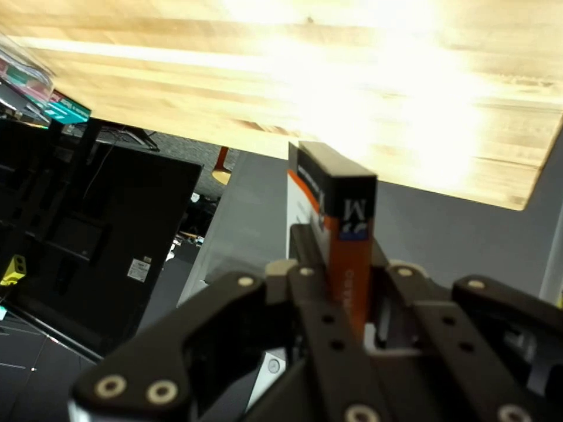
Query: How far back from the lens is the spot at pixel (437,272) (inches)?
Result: 49.3 inches
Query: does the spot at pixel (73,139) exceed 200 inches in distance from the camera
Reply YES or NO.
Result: NO
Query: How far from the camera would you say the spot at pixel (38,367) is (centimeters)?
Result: 528.4 centimeters
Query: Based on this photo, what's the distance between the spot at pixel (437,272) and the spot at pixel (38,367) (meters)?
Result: 5.651 meters
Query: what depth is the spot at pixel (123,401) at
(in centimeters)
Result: 7.8 centimeters
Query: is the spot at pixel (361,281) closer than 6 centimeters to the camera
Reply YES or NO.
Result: NO
